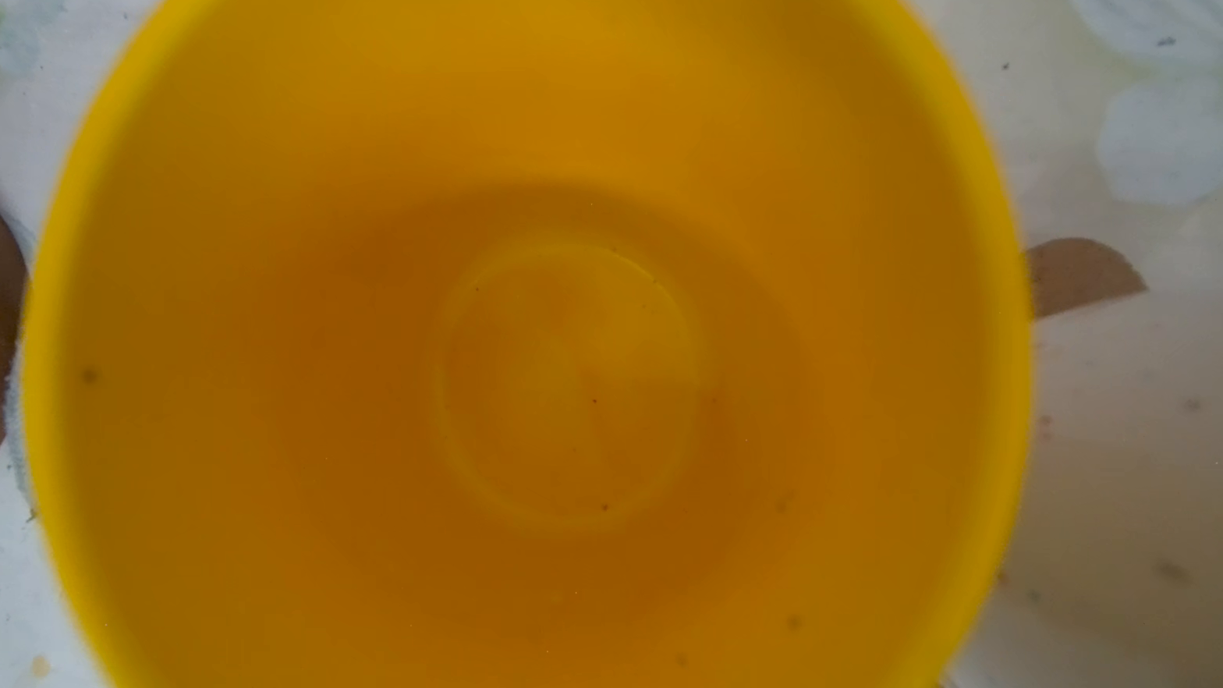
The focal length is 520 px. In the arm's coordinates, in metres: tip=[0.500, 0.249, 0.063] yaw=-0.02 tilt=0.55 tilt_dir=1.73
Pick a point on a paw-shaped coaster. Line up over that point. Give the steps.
Paw-shaped coaster: pixel (1082, 270)
Going straight down, the gripper lands at: (574, 572)
Error right in the image: about 0.133 m
Error up in the image: about 0.076 m
Image right, in the arm's axes = (cos(yaw), sin(yaw)) = (cos(-0.02), sin(-0.02)) = (1.000, -0.020)
Image up, in the arm's axes = (-sin(yaw), cos(yaw)) = (0.020, 1.000)
Move = error right * image right + error up * image up = 0.133 * (1.000, -0.020) + 0.076 * (0.020, 1.000) = (0.135, 0.073) m
Target = tip + move = (0.500, 0.249) + (0.135, 0.073) = (0.635, 0.322) m
Length of the move = sqrt(0.135^2 + 0.073^2) = 0.153 m
Lined up before the move (within 0.02 m)? 0.153 >= 0.02, so no
